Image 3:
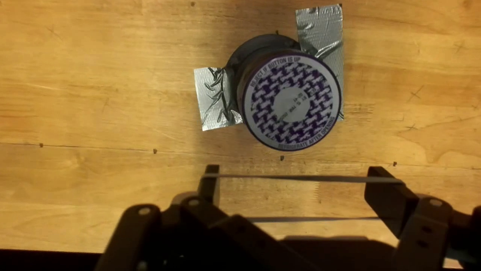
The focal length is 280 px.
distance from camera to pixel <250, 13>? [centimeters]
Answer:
Seen from the camera, pixel <250, 13> lies at a depth of 28.6 centimetres.
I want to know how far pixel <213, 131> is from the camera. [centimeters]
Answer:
From the viewpoint of this photo, pixel <213, 131> is 32.3 centimetres away.
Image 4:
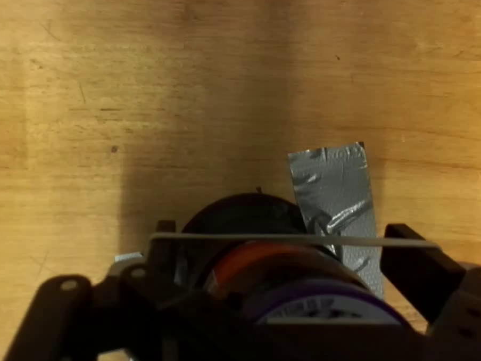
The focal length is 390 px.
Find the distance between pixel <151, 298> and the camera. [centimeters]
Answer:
Pixel <151, 298> lies at roughly 9.4 centimetres from the camera.
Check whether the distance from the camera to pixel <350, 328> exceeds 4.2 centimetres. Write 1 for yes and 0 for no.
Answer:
1
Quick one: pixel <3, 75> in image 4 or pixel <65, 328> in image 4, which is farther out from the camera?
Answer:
Of pixel <65, 328> in image 4 and pixel <3, 75> in image 4, the more remote from the camera is pixel <3, 75> in image 4.
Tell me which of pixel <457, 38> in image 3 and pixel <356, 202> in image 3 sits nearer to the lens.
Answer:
Between pixel <457, 38> in image 3 and pixel <356, 202> in image 3, the one more in the foreground is pixel <457, 38> in image 3.
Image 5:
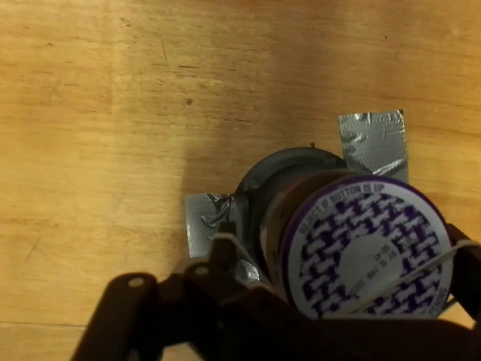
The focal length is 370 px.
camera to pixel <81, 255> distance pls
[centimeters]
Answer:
The z-distance from the camera to pixel <81, 255> is 26.4 centimetres.
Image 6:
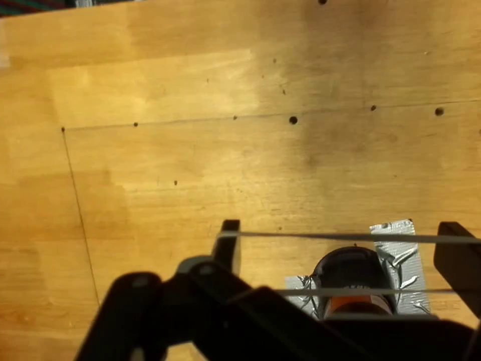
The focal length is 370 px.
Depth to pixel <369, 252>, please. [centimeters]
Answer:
Measured from the camera, pixel <369, 252> is 42.5 centimetres away.
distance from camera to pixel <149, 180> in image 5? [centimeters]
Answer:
The range from the camera to pixel <149, 180> in image 5 is 26.1 centimetres.
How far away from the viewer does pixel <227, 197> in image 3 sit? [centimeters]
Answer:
Looking through the camera, pixel <227, 197> in image 3 is about 34.8 centimetres away.
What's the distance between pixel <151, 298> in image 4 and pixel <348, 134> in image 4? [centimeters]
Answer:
A straight line from pixel <151, 298> in image 4 to pixel <348, 134> in image 4 would be 18.4 centimetres long.
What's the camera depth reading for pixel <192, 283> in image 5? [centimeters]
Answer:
The scene depth at pixel <192, 283> in image 5 is 10.8 centimetres.
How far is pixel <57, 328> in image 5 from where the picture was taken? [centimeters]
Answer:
Seen from the camera, pixel <57, 328> in image 5 lies at a depth of 26.7 centimetres.
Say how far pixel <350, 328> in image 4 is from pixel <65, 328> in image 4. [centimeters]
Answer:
A string stretched from pixel <350, 328> in image 4 to pixel <65, 328> in image 4 would measure 6.5 centimetres.
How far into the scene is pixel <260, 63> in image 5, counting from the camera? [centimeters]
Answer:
Along the camera's viewing axis, pixel <260, 63> in image 5 is 25.6 centimetres out.
